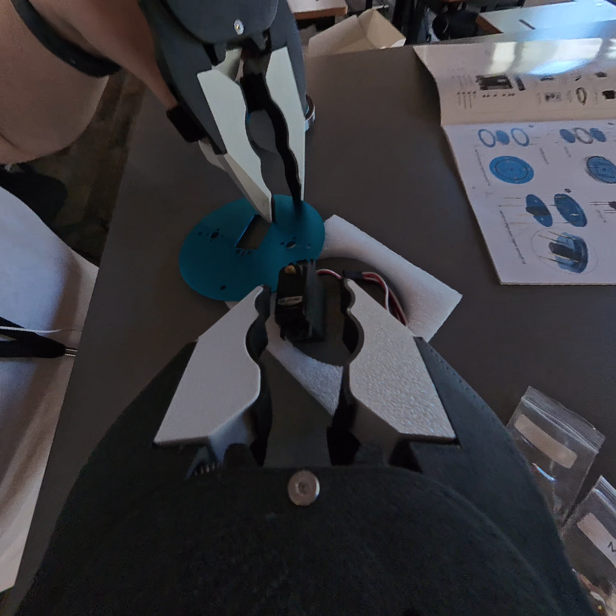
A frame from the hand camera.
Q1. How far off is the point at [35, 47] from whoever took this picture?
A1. 19.2 cm.

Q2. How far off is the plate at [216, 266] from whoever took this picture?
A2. 19.9 cm.

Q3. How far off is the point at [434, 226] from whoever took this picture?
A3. 22.1 cm.

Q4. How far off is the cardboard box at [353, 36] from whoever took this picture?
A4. 114.5 cm.

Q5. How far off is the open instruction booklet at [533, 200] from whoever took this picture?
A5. 23.1 cm.

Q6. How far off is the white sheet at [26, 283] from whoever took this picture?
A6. 20.4 cm.

